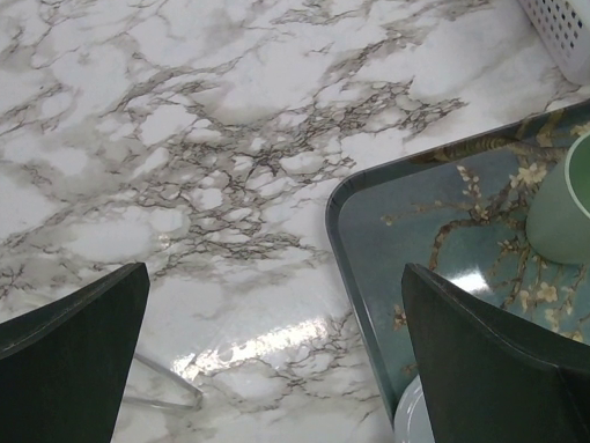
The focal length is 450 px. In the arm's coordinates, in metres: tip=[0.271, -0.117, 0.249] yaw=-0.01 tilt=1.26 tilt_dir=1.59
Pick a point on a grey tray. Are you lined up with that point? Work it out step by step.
Grey tray: at (443, 208)
Spot straight below the gripper: (313, 349)
Error right in the picture ≈ 0.115 m
Error up in the picture ≈ 0.113 m
Picture right, in the arm's axes = (cos(yaw), sin(yaw)) = (cos(-0.01), sin(-0.01)) = (1.000, -0.010)
Picture up, in the arm's axes = (-sin(yaw), cos(yaw)) = (0.010, 1.000)
Move = error right * picture right + error up * picture up = 0.115 * (1.000, -0.010) + 0.113 * (0.010, 1.000) = (0.116, 0.112) m
Target = tip + move = (0.271, -0.117) + (0.116, 0.112) = (0.387, -0.005) m
Distance to move = sqrt(0.116^2 + 0.112^2) = 0.161 m
Lined up (within 0.02 m)? 0.161 >= 0.02, so no
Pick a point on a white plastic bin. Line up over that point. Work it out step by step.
White plastic bin: at (589, 49)
Spot straight below the gripper: (313, 349)
Error right in the picture ≈ 0.230 m
Error up in the picture ≈ 0.219 m
Picture right, in the arm's axes = (cos(yaw), sin(yaw)) = (cos(-0.01), sin(-0.01)) = (1.000, -0.010)
Picture up, in the arm's axes = (-sin(yaw), cos(yaw)) = (0.010, 1.000)
Move = error right * picture right + error up * picture up = 0.230 * (1.000, -0.010) + 0.219 * (0.010, 1.000) = (0.232, 0.217) m
Target = tip + move = (0.271, -0.117) + (0.232, 0.217) = (0.503, 0.100) m
Distance to move = sqrt(0.232^2 + 0.217^2) = 0.318 m
Already lined up (within 0.02 m)? 0.318 >= 0.02, so no
